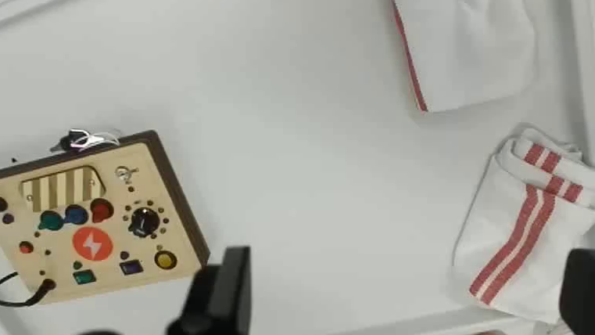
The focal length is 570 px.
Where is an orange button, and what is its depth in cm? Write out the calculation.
Pixel: (92, 241)
Opposite edges: (73, 244), (112, 244)
Size in the image = 112 - 73 = 39 px
True size ≈ 4.0 cm
Depth = focal length * true size / size in the image = 570 * 4.0 / 39 = 58.5 cm
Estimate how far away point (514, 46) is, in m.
0.42
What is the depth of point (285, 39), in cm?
47.9
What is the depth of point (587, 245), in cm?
52.5
